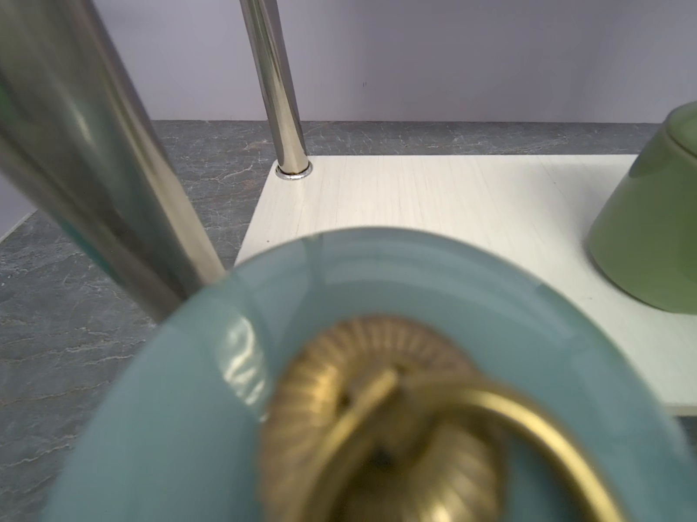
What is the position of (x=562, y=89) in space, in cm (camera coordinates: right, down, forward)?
(31.8, -23.8, 41.3)

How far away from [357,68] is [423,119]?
0.409 feet

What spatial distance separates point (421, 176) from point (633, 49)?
407 mm

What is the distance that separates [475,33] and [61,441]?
0.551 meters

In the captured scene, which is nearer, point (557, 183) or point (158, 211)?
point (158, 211)

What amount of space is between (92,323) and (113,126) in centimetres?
24.5

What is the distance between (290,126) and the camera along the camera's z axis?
219mm

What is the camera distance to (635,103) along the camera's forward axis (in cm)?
41.5

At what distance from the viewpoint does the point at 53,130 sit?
0.062 meters

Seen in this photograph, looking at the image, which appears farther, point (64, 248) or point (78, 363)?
point (64, 248)

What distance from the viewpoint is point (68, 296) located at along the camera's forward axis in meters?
0.262

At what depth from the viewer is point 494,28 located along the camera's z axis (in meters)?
0.372

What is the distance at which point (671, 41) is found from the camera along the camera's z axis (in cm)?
36.1

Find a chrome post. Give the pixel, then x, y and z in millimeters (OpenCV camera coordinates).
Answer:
(79, 158), at (-57, -21, 66)

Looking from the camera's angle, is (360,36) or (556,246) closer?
(556,246)

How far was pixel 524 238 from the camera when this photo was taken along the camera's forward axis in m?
0.189

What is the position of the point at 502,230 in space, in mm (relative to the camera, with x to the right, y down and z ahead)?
(105, -19, 194)

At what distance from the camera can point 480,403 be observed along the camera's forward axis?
85 millimetres
